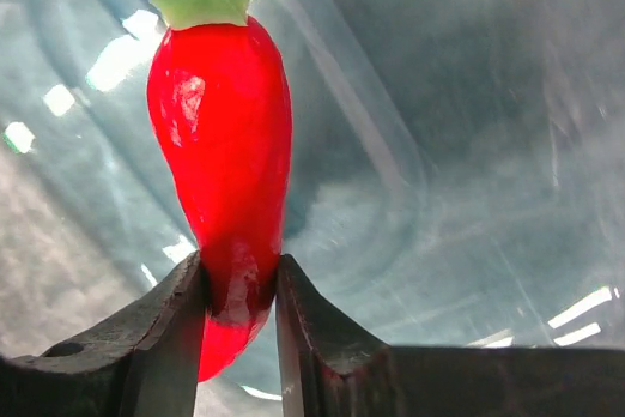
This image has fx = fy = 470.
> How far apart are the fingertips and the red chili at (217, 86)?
about 7.1 cm
